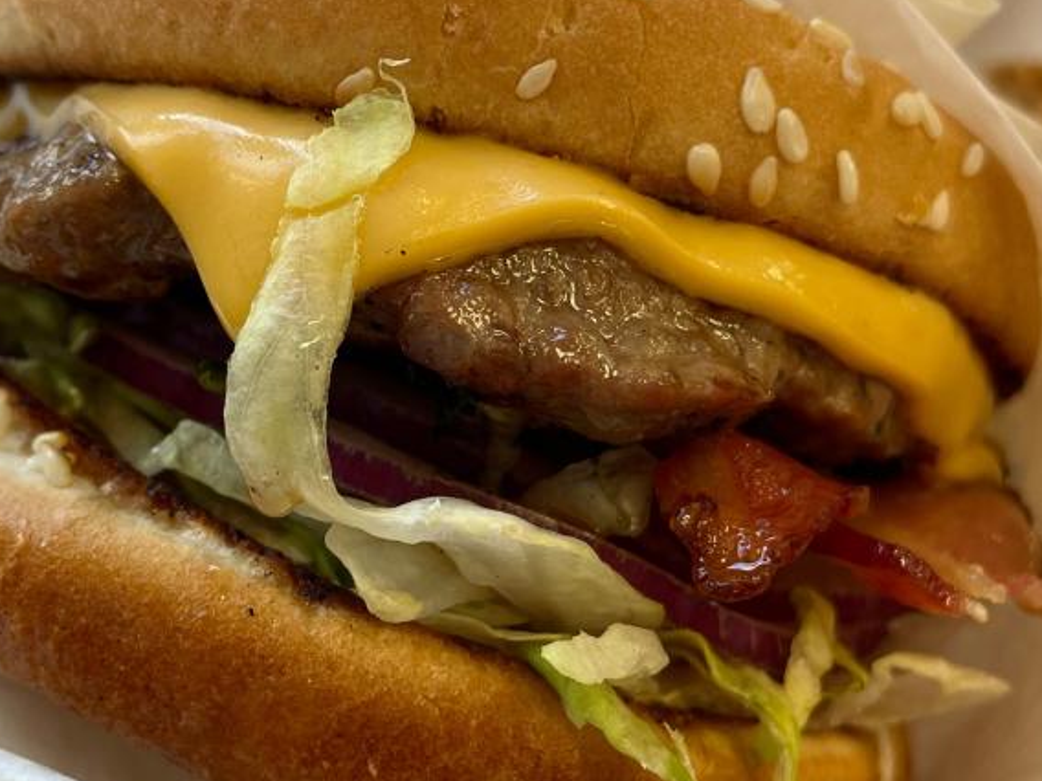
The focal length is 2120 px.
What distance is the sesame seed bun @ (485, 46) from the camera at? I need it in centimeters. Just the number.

19.2

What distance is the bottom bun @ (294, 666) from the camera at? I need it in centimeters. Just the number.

19.0

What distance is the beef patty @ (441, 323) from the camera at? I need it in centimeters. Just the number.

18.8

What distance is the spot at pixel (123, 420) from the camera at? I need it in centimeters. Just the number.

21.7

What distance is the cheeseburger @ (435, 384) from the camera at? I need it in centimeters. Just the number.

20.9

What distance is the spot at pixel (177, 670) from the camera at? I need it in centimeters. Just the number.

19.1

